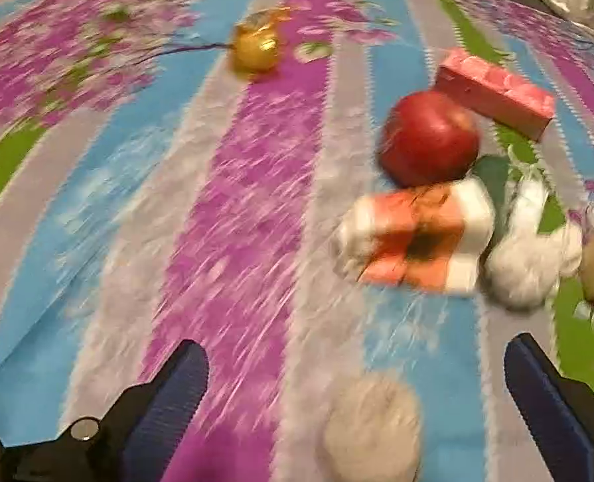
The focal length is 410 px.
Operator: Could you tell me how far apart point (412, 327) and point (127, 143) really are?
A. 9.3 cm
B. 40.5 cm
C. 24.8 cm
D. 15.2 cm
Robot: C.
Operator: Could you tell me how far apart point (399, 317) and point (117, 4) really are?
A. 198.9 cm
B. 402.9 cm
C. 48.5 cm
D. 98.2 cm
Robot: C.
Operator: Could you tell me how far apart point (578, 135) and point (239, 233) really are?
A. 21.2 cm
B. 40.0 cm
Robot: B.
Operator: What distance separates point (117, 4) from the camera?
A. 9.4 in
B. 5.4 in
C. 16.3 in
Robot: C.
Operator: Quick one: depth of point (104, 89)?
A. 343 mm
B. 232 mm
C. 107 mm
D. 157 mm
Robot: A.
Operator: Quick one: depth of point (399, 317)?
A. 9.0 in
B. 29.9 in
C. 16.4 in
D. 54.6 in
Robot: A.
